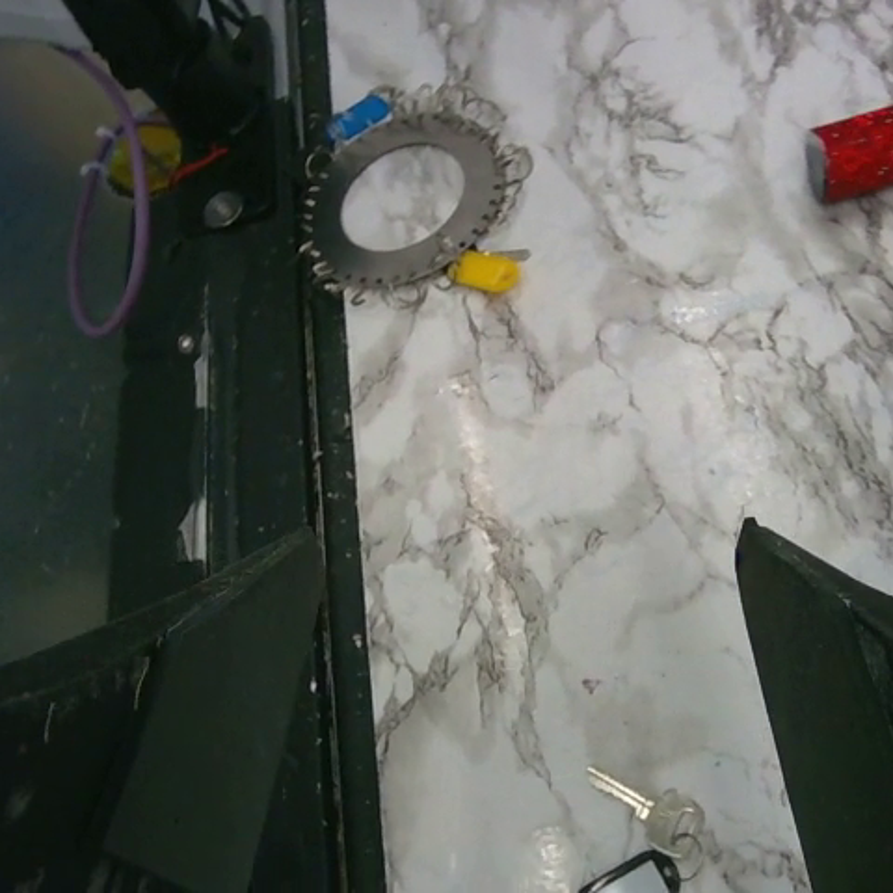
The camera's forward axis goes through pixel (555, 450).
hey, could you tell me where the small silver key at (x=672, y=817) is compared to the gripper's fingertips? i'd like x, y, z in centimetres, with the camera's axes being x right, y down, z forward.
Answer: [5.6, 13.7, 16.0]
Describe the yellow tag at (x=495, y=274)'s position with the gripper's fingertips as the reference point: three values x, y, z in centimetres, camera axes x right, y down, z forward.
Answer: [-2.8, -12.0, 26.8]
